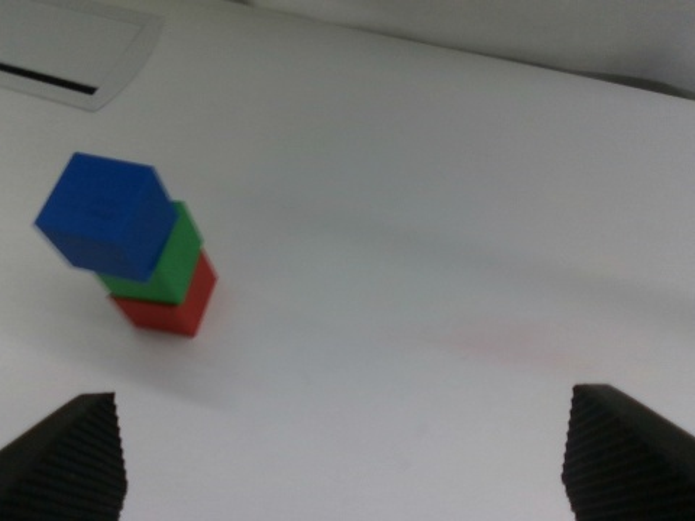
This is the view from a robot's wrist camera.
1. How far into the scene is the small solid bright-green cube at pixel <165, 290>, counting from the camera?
I'd say 0.418 metres.
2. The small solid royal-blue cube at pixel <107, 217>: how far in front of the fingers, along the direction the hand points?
Approx. 0.243 metres.
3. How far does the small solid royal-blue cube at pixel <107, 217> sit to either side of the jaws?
0.125 metres to the left to line up with the small solid royal-blue cube at pixel <107, 217>.
